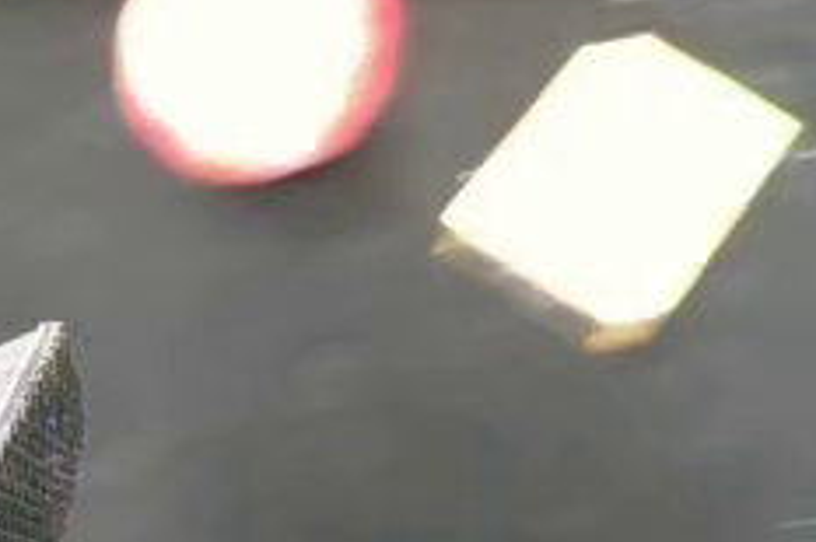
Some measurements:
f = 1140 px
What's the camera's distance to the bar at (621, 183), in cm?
Around 37.7 centimetres
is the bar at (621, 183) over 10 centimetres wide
No
